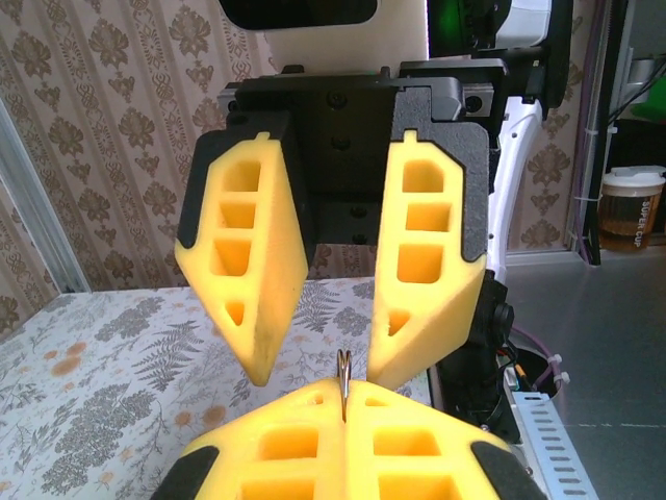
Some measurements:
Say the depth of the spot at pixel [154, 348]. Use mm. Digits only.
622
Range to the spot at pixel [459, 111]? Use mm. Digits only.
115
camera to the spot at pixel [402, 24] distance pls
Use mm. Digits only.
117
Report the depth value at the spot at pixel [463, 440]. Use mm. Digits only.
65
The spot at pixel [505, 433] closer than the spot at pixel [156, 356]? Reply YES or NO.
YES
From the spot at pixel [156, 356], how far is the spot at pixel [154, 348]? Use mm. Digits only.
23
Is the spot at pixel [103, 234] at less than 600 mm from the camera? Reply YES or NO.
NO
